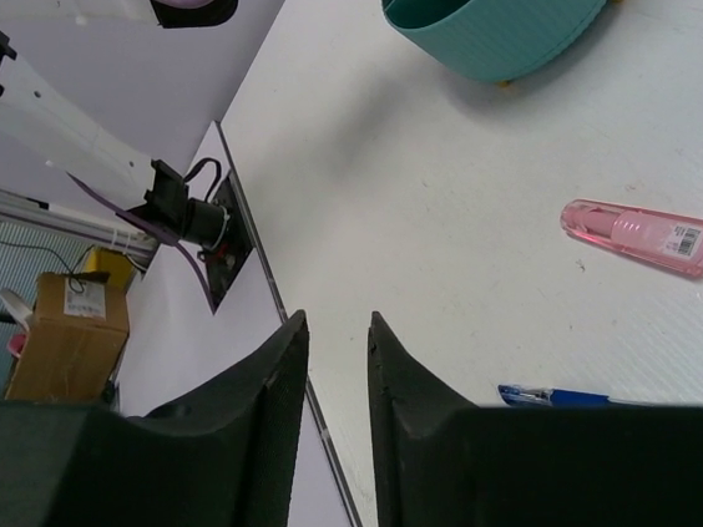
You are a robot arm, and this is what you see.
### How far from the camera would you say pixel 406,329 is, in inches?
around 15.1 in

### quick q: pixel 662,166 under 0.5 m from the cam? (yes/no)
yes

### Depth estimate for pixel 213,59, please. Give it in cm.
around 85.3 cm

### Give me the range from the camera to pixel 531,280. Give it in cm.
around 30.9 cm

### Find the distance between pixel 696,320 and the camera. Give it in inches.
around 9.2 in

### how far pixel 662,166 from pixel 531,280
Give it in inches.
around 3.8 in

